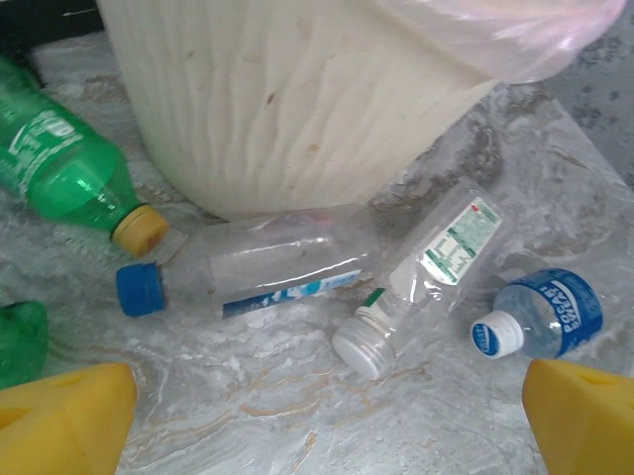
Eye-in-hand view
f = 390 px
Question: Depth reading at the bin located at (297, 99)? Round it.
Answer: about 15 cm

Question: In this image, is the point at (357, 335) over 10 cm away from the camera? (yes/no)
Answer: yes

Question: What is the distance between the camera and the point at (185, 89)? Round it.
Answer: about 17 cm

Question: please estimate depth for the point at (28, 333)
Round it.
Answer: about 19 cm

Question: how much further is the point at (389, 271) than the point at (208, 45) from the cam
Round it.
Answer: about 13 cm

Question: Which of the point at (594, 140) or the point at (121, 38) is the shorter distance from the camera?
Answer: the point at (121, 38)

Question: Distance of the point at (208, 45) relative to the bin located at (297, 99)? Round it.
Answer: about 4 cm

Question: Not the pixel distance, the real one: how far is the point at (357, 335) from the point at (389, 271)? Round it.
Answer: about 5 cm

